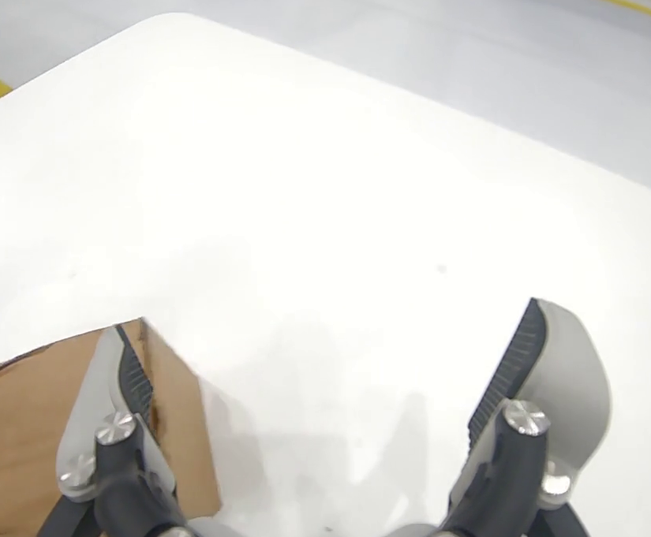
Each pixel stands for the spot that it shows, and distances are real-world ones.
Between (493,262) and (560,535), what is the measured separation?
0.24m

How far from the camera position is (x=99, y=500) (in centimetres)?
6.7

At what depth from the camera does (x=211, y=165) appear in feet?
1.16

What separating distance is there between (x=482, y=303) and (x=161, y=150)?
1.038ft

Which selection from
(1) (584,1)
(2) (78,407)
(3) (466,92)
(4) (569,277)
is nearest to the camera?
(2) (78,407)

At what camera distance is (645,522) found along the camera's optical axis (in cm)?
19.0

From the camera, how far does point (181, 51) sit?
1.553 ft

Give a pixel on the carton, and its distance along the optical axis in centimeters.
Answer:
[27, 449], 13.0 centimeters

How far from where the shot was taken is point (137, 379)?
10.0 centimetres

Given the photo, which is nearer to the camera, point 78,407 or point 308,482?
point 78,407

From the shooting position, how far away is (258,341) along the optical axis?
0.25m

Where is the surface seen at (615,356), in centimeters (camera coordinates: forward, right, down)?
(24.7, 19.2, 5.8)

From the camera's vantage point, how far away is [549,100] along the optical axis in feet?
5.33

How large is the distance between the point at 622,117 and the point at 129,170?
1898 millimetres

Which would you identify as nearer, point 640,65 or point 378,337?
point 378,337

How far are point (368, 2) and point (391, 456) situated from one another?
251.5cm

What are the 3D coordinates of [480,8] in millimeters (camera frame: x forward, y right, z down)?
(2117, 835, -1388)

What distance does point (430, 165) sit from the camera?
0.35 metres
